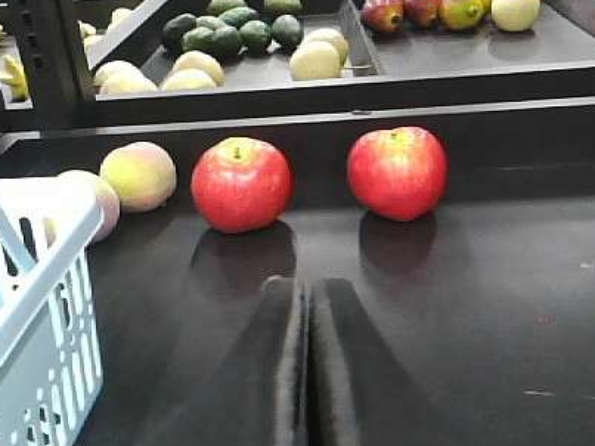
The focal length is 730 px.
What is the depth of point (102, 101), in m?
0.926
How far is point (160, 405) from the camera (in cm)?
51.7
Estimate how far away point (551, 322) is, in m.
0.560
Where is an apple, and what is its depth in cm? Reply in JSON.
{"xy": [399, 166], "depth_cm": 69.2}
